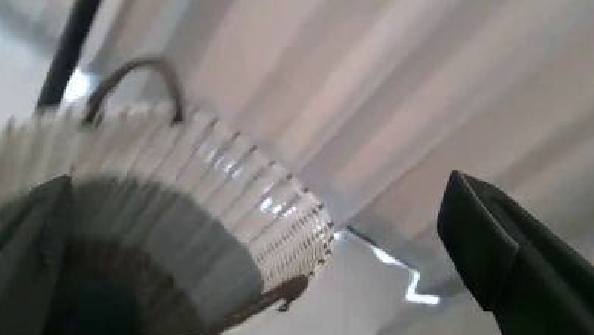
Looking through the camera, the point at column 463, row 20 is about 112.1 cm away.
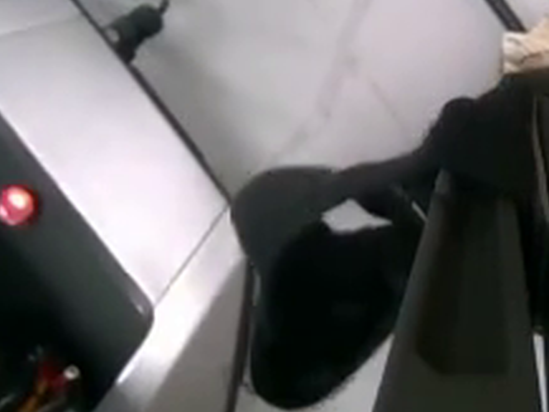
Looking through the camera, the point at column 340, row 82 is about 92.0 cm away.
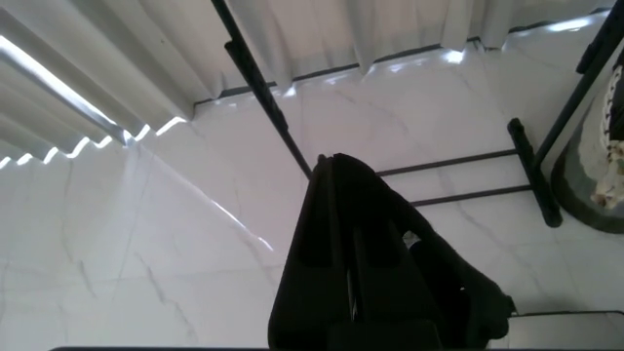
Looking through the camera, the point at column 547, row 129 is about 112.4 cm away.
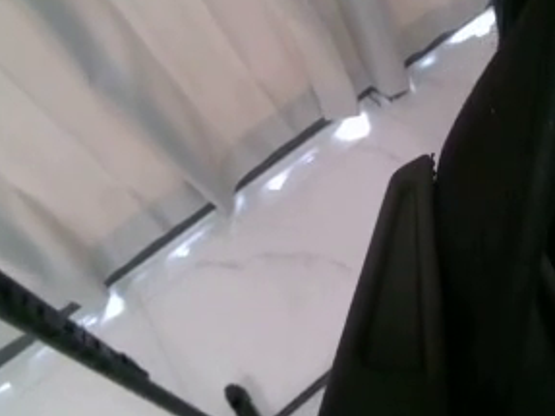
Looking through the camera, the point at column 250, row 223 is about 164.2 cm away.
